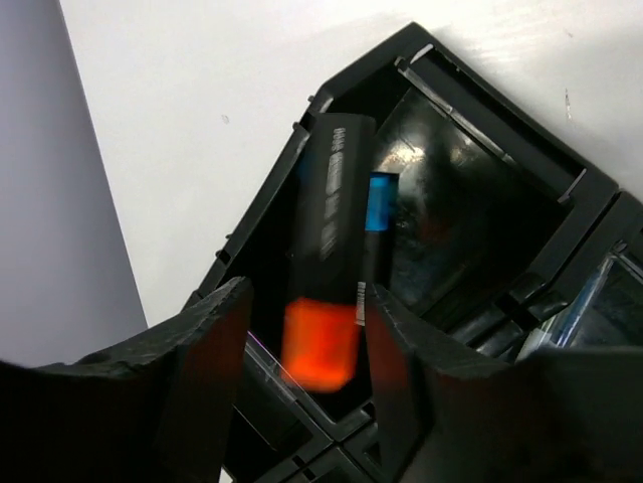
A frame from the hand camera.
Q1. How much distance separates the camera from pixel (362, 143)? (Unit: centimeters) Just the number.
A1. 16.0

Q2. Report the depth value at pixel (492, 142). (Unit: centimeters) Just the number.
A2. 17.3

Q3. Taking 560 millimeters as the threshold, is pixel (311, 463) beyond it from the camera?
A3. no

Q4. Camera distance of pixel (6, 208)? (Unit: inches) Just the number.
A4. 13.5

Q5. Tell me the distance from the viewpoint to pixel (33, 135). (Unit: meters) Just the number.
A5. 0.364

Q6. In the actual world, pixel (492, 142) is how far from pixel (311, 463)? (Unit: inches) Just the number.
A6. 7.8

